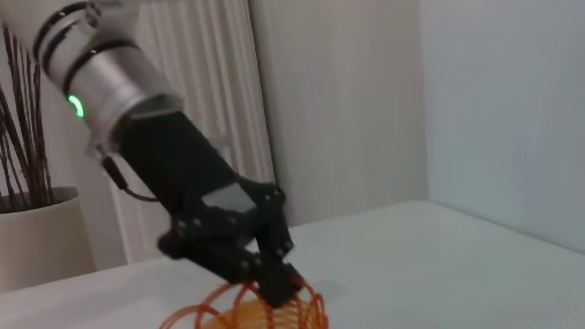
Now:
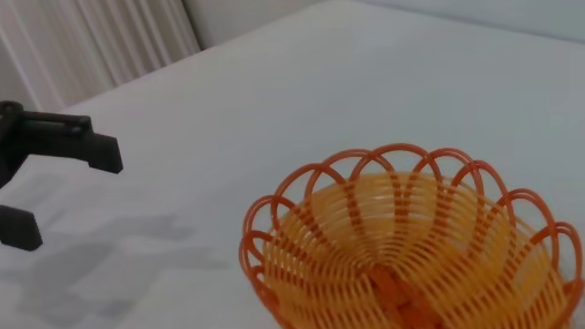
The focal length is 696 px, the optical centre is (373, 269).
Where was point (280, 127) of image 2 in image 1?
[362, 303]
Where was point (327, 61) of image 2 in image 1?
[409, 252]
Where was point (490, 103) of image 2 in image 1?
[558, 314]
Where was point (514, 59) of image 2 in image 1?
[582, 279]
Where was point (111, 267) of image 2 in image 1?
out of view
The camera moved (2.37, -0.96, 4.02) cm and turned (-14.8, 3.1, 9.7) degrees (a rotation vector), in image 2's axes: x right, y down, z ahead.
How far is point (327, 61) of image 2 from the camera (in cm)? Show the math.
Same point in image 1: (409, 252)
Lens distortion: small
Without the rotation = (409, 252) rotated by (14.8, -3.1, -9.7) degrees = (353, 65)
Parallax in x = 353 − 327 = 26 px
Pixels from centre = 353 − 373 = -20 px
Depth = (focal length × move right − pixels from centre × move ahead) / parallax = (696 × 2.37 − (-20) × 4.02) / 26 = (1649.52 − (-80.4)) / 26 = 1729.92 / 26 = 66.5 cm
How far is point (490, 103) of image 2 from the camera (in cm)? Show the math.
Same point in image 1: (558, 314)
Lens distortion: small
Without the rotation = (558, 314) rotated by (14.8, -3.1, -9.7) degrees = (511, 105)
Parallax in x = 511 − 490 = 21 px
Pixels from centre = 511 − 373 = 138 px
Depth = (focal length × move right − pixels from centre × move ahead) / parallax = (696 × 2.37 − 138 × 4.02) / 21 = (1649.52 − 554.76) / 21 = 1094.76 / 21 = 52.1 cm
